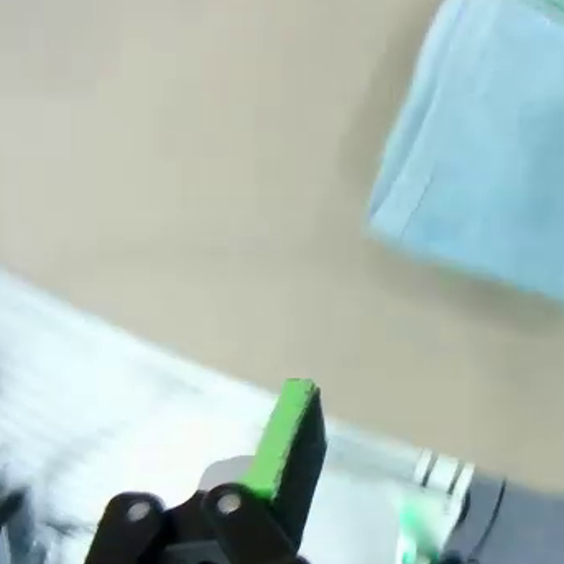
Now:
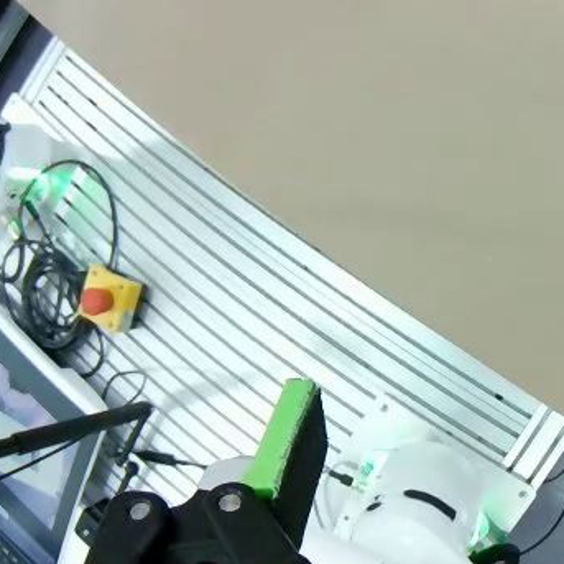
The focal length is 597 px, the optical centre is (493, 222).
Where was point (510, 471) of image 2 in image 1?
[425, 484]
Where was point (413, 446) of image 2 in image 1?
hidden
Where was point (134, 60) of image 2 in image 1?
out of view
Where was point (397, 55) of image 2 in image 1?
[113, 13]
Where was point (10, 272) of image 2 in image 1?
out of view
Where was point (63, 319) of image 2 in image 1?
out of view
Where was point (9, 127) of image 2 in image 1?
out of view
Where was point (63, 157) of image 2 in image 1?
out of view
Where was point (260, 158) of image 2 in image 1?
out of view
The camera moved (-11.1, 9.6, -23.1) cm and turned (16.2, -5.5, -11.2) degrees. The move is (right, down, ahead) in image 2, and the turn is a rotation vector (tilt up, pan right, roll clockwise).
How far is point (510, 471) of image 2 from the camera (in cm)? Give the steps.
In image 1: (425, 484)
Lens distortion: too large to triangulate
Depth by eye ≈ 73.1 cm
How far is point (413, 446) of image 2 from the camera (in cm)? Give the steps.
In image 1: hidden, so can't triangulate
Depth by eye ≈ 70.8 cm
